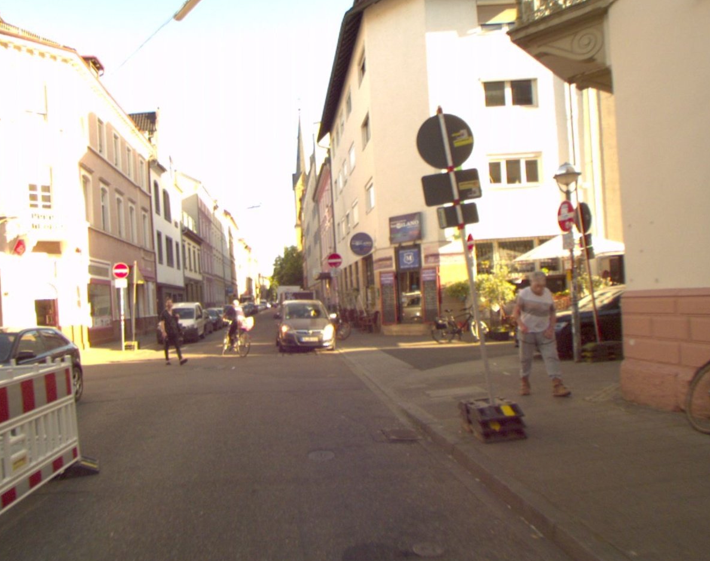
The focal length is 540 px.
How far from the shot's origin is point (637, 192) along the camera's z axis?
21.1 feet

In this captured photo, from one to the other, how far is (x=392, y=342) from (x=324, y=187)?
2862cm

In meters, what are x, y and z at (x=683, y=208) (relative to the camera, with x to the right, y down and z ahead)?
(3.07, -0.67, 5.76)

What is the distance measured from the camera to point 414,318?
22.1 m

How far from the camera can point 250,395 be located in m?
9.45

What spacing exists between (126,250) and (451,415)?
77.8ft

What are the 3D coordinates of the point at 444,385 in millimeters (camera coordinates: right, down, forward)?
(1500, 1885, 9987)

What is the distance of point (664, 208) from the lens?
601 centimetres

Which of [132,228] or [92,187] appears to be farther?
[132,228]

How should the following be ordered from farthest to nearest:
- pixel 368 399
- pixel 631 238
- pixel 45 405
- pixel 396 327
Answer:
pixel 396 327 > pixel 368 399 > pixel 631 238 > pixel 45 405

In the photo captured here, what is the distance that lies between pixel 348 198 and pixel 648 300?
25460 millimetres

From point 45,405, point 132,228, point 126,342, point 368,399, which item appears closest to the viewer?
point 45,405

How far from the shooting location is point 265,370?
1304 centimetres

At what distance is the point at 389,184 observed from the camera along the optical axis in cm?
2153

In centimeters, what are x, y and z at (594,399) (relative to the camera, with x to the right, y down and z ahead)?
(306, 158, 759)

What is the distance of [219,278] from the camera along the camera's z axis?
6537cm

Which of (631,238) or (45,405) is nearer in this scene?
(45,405)

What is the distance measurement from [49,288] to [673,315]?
65.6ft

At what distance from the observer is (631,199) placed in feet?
21.5

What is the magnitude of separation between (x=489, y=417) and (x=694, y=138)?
3218mm

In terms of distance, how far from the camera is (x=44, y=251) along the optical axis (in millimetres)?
19085

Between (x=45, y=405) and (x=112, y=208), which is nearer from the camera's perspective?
(x=45, y=405)

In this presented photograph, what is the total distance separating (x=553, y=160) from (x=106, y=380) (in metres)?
16.9
